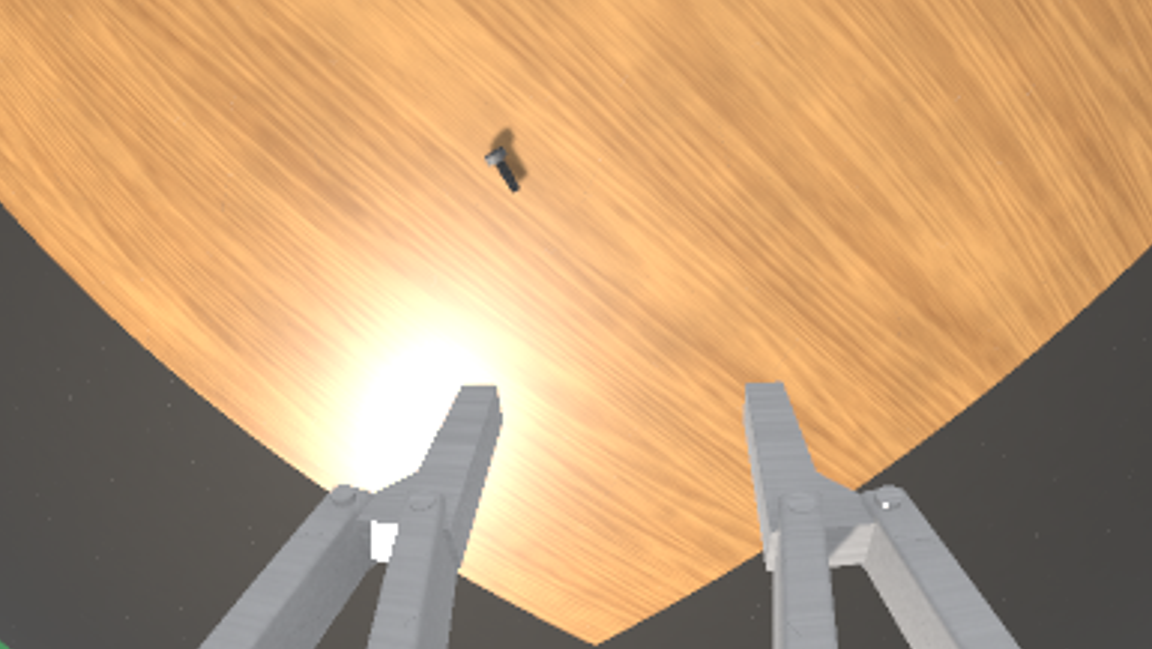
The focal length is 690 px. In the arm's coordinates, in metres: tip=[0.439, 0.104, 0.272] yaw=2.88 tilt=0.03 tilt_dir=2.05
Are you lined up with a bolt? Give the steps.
Bolt: pixel (504, 168)
Spot straight below the gripper: (635, 123)
Gap right in the image ≈ -0.068 m
Gap up in the image ≈ -0.019 m
Image right, in the arm's axes = (cos(yaw), sin(yaw)) = (cos(2.88), sin(2.88)) = (-0.966, 0.259)
Image up, in the arm's axes = (-sin(yaw), cos(yaw)) = (-0.259, -0.966)
Move = gap right * image right + gap up * image up = -0.068 * (-0.966, 0.259) + (-0.019) * (-0.259, -0.966) = (0.071, 0.001) m
Goal = tip + move = (0.439, 0.104) + (0.071, 0.001) = (0.510, 0.105) m
Length of the move = sqrt(0.071^2 + 0.001^2) = 0.071 m
Lined up (within 0.02 m)? 0.071 >= 0.02, so no
